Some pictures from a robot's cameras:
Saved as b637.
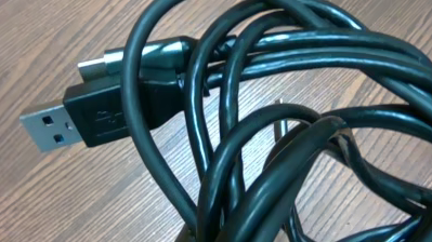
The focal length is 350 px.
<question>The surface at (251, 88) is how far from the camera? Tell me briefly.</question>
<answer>Roughly 379 mm from the viewpoint.</answer>
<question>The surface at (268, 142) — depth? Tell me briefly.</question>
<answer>It's 360 mm away.</answer>
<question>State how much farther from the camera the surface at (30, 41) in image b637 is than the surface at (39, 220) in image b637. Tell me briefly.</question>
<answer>The surface at (30, 41) in image b637 is 62 mm farther back.</answer>
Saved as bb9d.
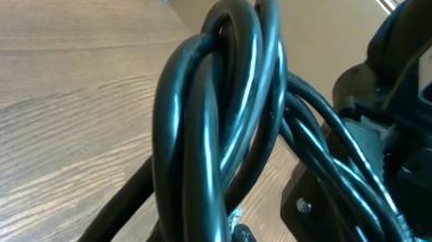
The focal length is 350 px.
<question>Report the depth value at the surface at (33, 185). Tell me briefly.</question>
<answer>451 mm from the camera.</answer>
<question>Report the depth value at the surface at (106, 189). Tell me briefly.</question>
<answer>519 mm or so.</answer>
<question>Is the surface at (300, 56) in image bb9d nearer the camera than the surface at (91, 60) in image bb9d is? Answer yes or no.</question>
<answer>no</answer>
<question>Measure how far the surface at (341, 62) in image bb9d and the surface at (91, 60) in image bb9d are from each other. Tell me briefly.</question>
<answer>That's roughly 584 mm.</answer>
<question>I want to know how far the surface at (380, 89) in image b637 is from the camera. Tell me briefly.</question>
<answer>Around 367 mm.</answer>
